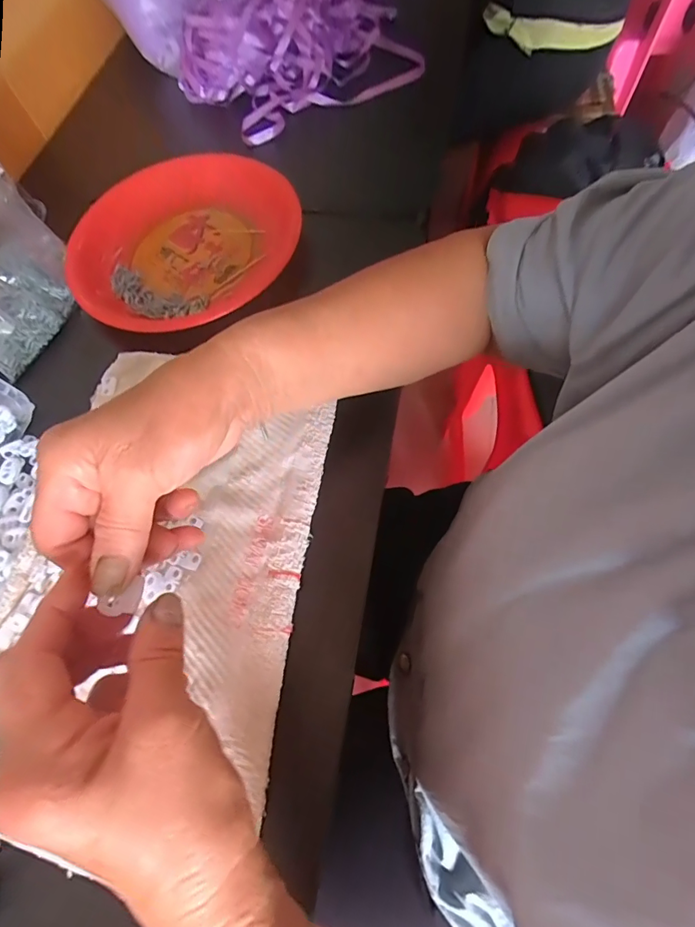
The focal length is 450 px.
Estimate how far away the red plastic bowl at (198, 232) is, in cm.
45.3
